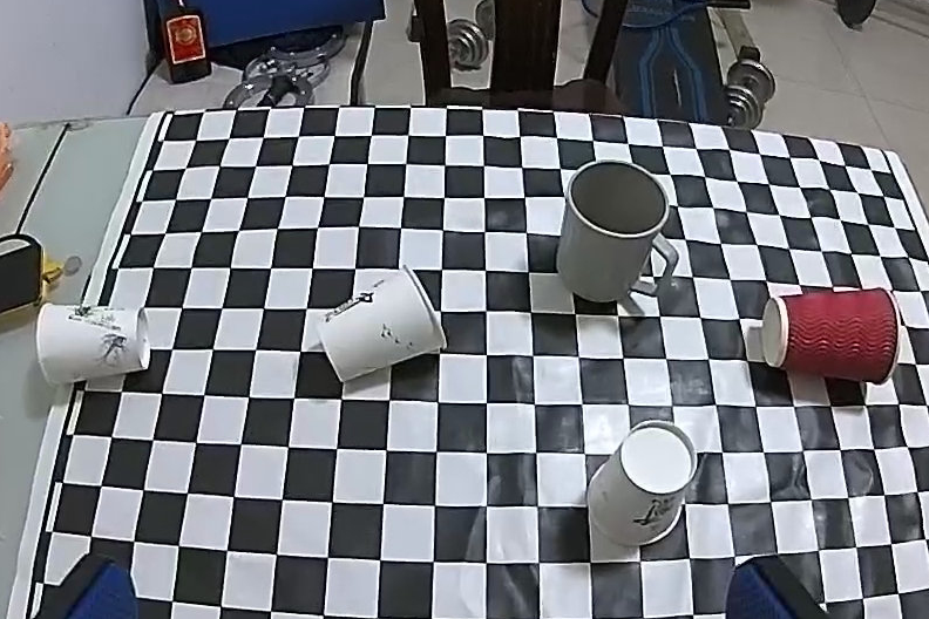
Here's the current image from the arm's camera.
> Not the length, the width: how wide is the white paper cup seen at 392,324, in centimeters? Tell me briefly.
Edge to edge, the white paper cup seen at 392,324 spans 5.9cm.
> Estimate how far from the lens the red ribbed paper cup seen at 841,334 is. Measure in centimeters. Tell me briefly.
The red ribbed paper cup seen at 841,334 sits 51.6cm from the camera.
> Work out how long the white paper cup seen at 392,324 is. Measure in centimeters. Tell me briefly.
Lengthwise, the white paper cup seen at 392,324 comes in at around 8.6cm.
